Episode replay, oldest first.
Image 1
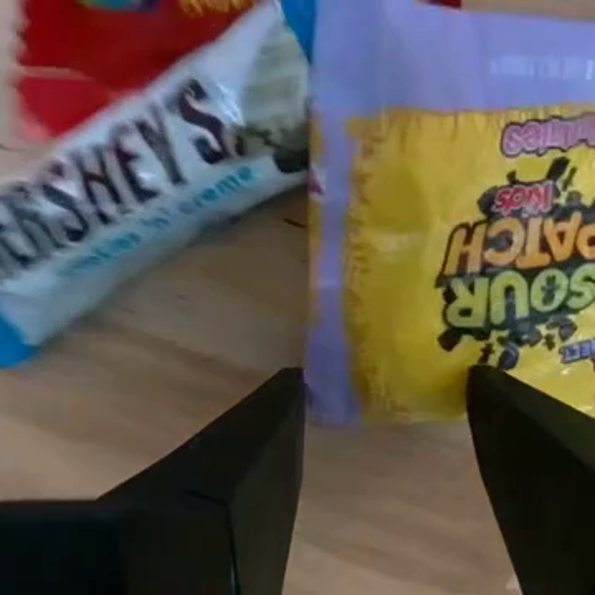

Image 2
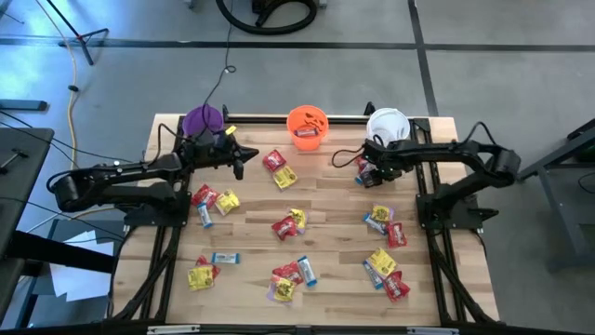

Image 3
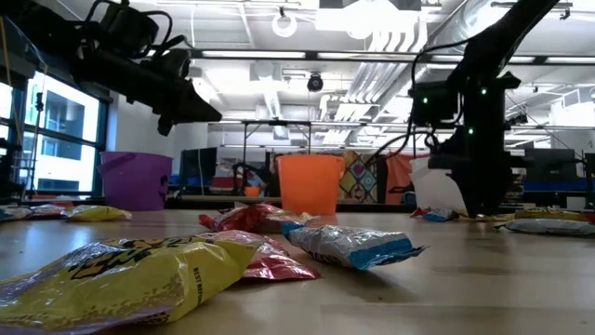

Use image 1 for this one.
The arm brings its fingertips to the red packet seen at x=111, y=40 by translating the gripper 50 mm to the left, 65 mm up and 3 mm forward.
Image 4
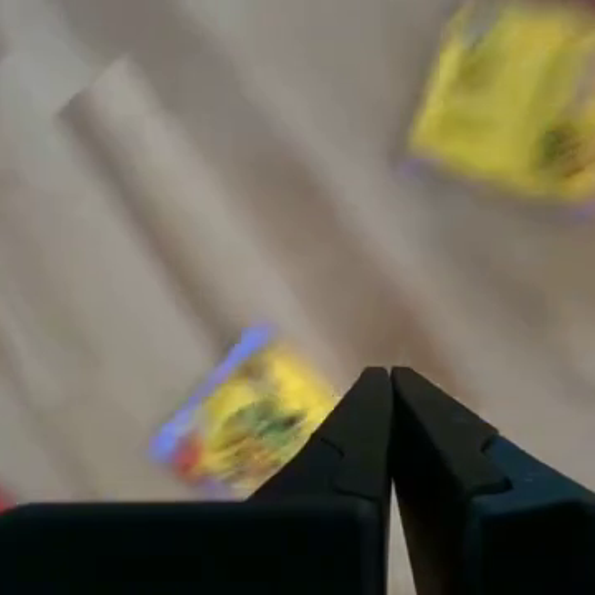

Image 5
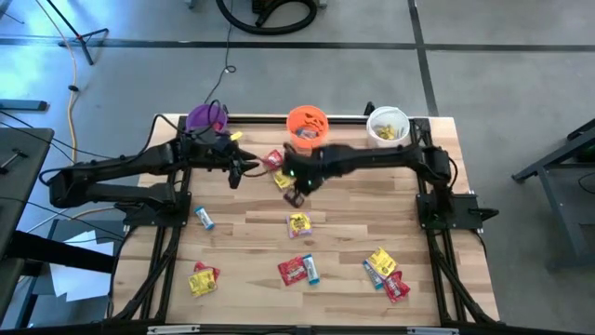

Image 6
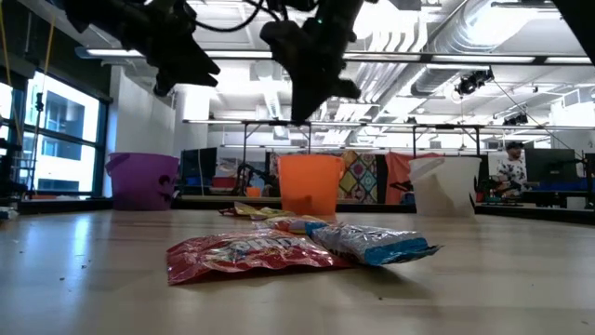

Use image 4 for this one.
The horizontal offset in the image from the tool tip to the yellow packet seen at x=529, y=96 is 63 mm to the right.
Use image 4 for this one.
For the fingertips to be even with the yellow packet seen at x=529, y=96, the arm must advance 133 mm.
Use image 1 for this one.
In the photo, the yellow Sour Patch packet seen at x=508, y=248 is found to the right of the gripper.
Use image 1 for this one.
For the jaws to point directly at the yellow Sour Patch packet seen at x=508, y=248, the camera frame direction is up.
